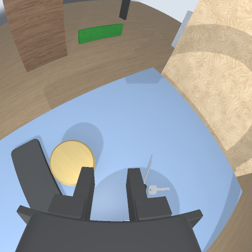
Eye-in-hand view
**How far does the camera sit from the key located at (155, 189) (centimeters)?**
24.7cm from the camera.

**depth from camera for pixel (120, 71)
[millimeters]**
1280mm.

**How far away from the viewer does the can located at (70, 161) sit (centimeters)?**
Depth: 20.5cm.

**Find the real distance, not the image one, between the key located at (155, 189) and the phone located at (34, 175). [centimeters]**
24.7cm or so.

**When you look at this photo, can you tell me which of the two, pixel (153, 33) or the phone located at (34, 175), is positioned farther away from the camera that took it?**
Pixel (153, 33) is the more distant one.

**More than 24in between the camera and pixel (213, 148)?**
no

